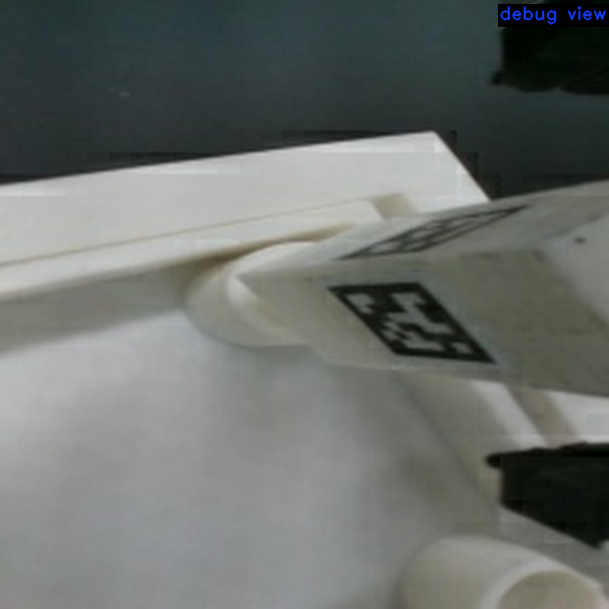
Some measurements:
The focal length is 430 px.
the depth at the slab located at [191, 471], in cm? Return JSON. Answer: {"estimate_cm": 14.2}
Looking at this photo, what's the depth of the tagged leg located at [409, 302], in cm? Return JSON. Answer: {"estimate_cm": 8.8}
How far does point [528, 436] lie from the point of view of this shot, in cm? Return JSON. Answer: {"estimate_cm": 15.8}
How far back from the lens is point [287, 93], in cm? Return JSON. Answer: {"estimate_cm": 17.9}
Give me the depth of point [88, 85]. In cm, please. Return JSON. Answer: {"estimate_cm": 15.9}
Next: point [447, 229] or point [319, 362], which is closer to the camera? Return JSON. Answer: {"estimate": "point [447, 229]"}
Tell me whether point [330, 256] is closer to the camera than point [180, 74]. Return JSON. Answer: {"estimate": true}
